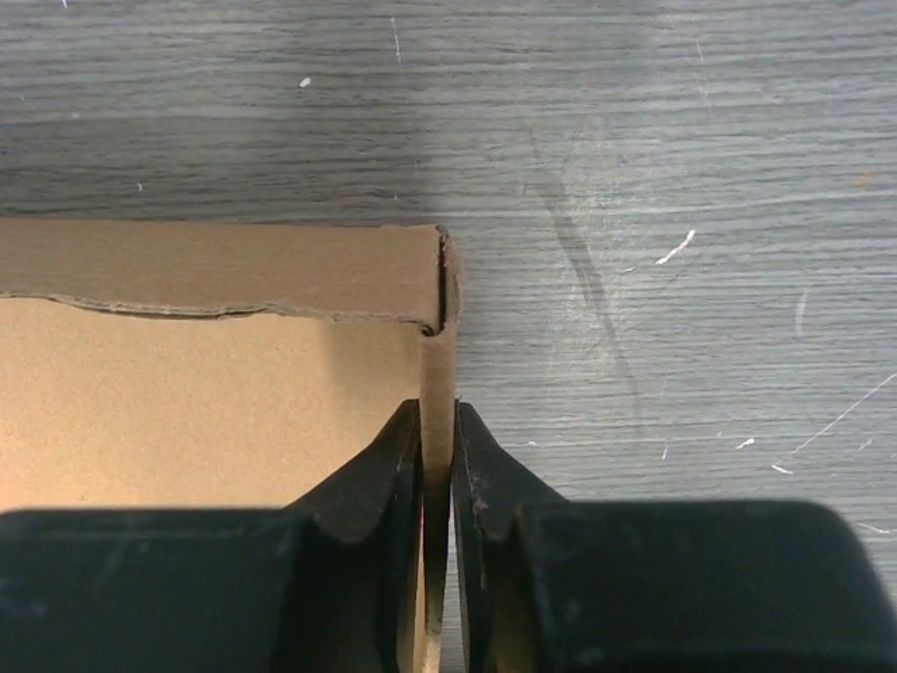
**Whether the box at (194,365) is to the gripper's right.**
no

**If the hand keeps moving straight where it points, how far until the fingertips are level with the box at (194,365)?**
Looks like 1.5 centimetres.

